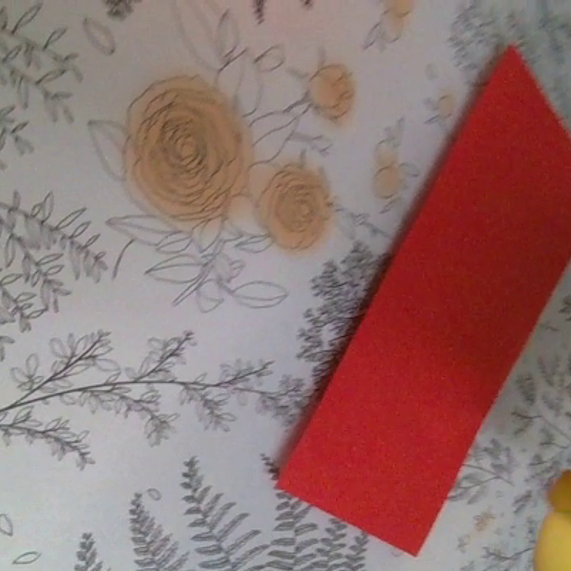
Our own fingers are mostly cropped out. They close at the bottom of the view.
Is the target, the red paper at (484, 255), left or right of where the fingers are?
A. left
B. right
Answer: B
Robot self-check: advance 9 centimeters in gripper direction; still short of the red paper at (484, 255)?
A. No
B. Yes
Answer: B
